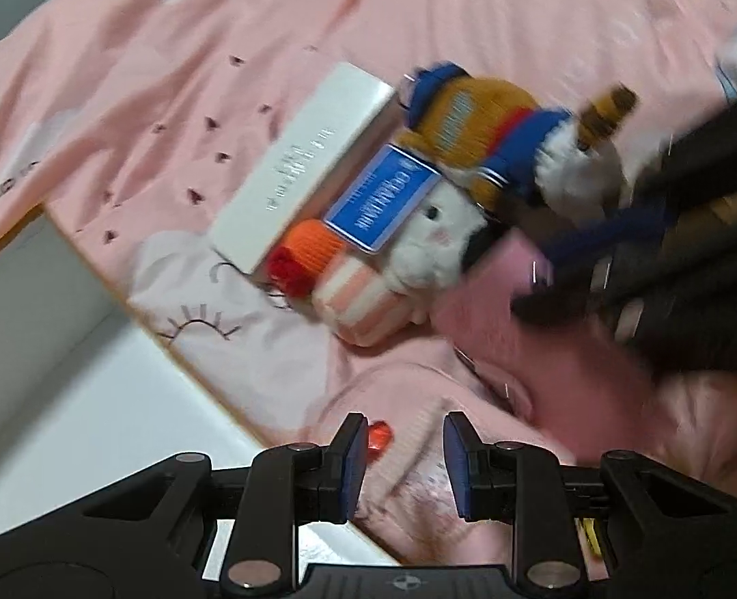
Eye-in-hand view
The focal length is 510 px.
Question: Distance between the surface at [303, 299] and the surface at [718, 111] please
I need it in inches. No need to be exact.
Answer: 10 inches

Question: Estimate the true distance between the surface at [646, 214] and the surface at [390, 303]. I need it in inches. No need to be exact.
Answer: 6 inches or so.

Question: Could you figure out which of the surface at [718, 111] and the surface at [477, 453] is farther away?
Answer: My answer is the surface at [718, 111].

